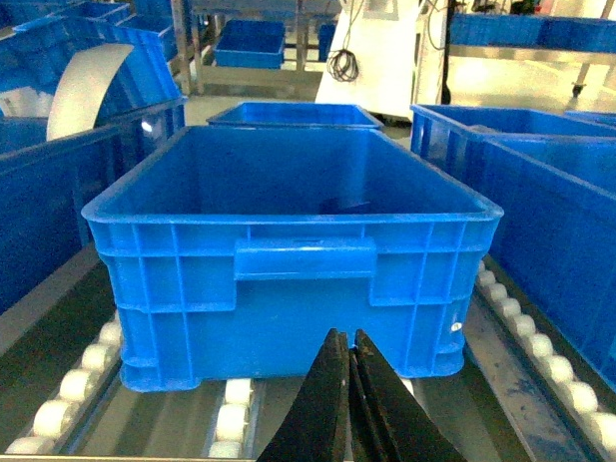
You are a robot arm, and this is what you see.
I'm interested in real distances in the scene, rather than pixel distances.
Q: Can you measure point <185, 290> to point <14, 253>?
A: 26.3 cm
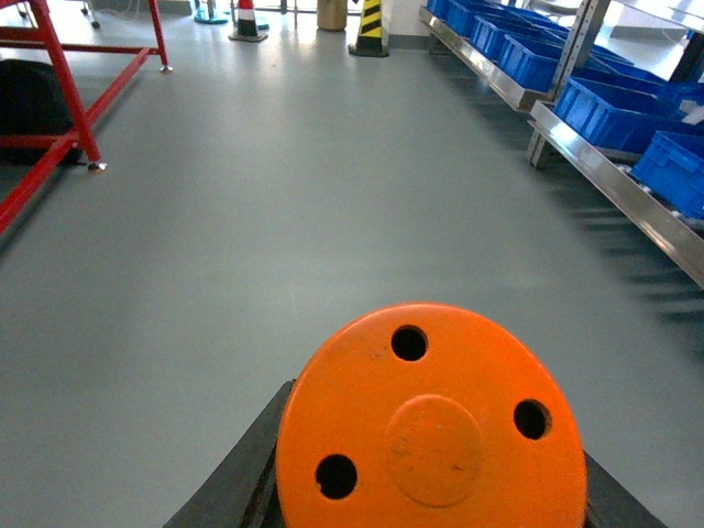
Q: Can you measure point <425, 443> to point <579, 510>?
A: 2.4 cm
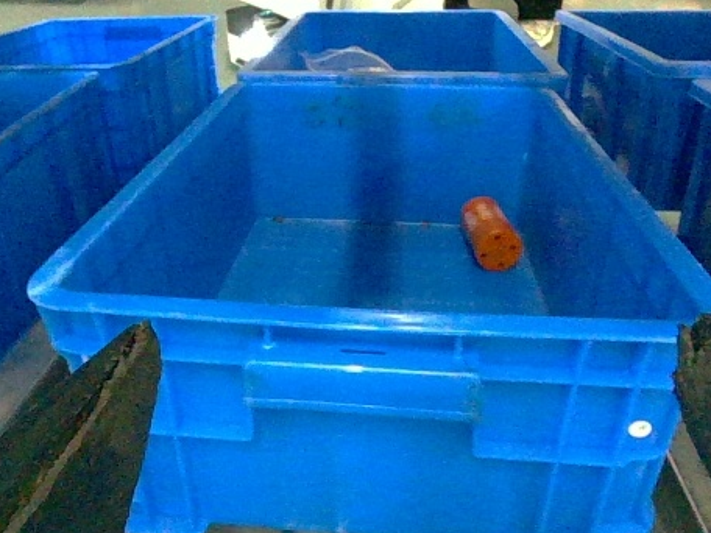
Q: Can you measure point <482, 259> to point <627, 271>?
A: 24.4 cm
